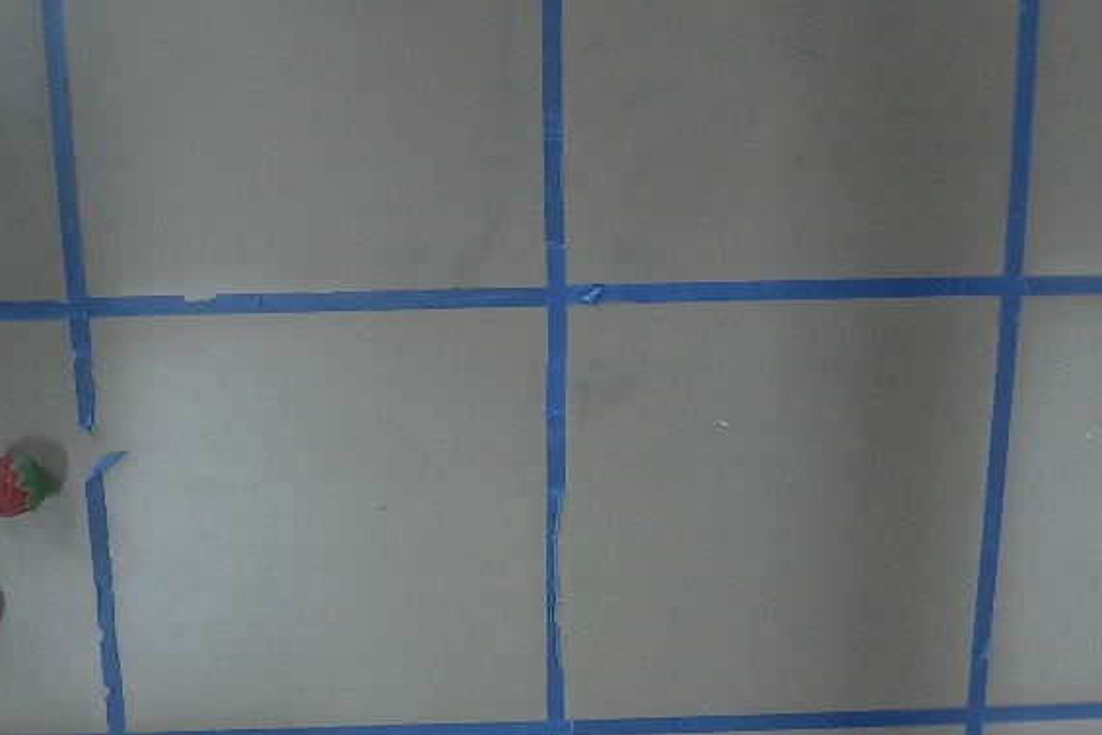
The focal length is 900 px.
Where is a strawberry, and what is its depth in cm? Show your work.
Location: (10, 485)
Edge pixels: (6, 455), (6, 516)
Size in the image = 516 - 455 = 61 px
True size ≈ 3.0 cm
Distance = focal length * true size / size in the image = 900 * 3.0 / 61 = 44.3 cm
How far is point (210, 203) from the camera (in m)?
0.450
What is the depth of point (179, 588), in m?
0.489
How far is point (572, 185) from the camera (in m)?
0.452
